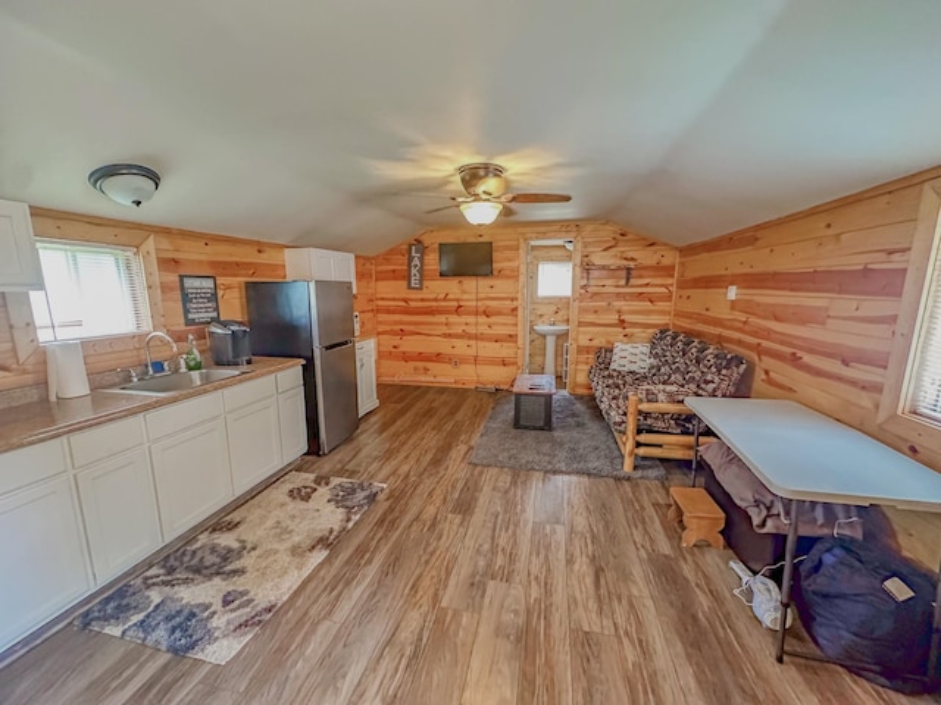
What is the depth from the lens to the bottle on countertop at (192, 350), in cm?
283.8
